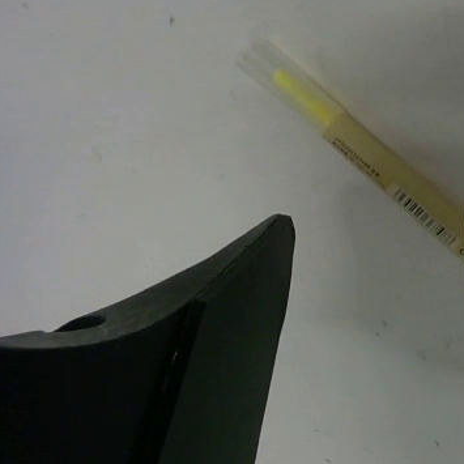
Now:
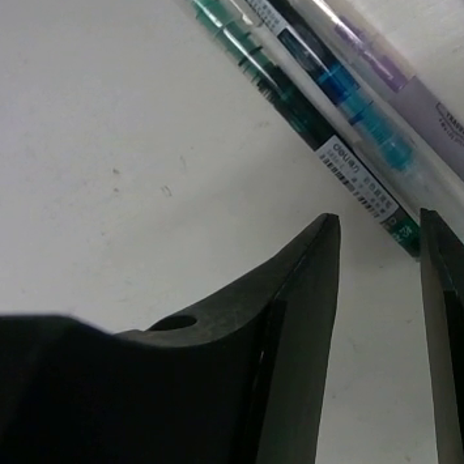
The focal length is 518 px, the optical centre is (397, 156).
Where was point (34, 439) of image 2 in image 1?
on the gripper
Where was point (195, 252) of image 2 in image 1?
[424, 406]
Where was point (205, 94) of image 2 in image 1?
out of view
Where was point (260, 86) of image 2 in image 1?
out of view
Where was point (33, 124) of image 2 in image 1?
[334, 263]
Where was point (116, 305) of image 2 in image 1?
[334, 403]
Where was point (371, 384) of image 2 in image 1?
out of view
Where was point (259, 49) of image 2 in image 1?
out of view
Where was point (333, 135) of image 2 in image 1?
out of view
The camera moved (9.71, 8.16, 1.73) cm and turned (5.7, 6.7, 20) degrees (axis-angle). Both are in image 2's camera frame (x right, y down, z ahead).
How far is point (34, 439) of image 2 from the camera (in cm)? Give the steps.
Same point in image 1: it moves with the camera, so can't triangulate
Estimated depth ≈ 3.1 cm
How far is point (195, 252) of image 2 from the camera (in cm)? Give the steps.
Same point in image 1: (424, 406)
Lens distortion: small
Without the rotation = (424, 406) rotated by (-5.7, -6.7, -20) degrees = (461, 454)
Shift in x = 461 − 195 = 266 px
Pixels from centre = 461 − 397 = 64 px
Depth = (focal length × move right − pixels from centre × move ahead) / shift = (518 × 9.71 − 64 × 1.73) / 266 = (5029.78 − 110.72) / 266 = 4919.06 / 266 = 18.5 cm
